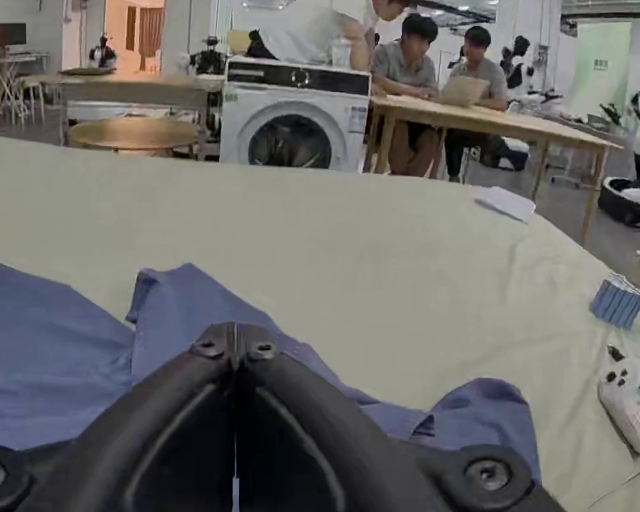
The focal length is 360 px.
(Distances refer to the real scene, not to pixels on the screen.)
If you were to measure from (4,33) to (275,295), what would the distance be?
18.424 ft

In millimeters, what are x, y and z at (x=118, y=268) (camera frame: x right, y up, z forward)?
(-263, -26, 434)

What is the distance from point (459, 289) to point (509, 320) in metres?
0.091

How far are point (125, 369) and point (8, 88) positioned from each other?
185.34 inches

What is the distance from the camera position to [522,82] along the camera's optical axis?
3427 mm

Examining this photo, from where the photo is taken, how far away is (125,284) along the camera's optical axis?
0.412 meters

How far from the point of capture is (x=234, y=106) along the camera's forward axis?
126.9 cm

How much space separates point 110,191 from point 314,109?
2.989 feet

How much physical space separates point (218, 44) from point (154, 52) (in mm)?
3946

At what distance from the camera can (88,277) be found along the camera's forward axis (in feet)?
1.314

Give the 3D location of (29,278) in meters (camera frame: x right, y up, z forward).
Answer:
(-0.341, -0.047, 0.345)

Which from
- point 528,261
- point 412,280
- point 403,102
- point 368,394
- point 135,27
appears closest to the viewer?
point 368,394

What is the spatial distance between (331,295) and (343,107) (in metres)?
1.052

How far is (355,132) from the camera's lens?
1.401 meters

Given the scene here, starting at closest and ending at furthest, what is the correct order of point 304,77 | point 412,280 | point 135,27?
1. point 412,280
2. point 304,77
3. point 135,27

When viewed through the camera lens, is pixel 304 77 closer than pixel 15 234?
No

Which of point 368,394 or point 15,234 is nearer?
point 368,394

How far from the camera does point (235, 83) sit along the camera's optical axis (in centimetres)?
122.5

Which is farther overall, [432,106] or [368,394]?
[432,106]

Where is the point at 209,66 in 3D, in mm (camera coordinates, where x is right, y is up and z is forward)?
(-784, 1389, 2331)

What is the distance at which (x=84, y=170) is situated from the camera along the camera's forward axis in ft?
2.314

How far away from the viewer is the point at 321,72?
1258mm

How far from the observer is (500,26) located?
523.8cm
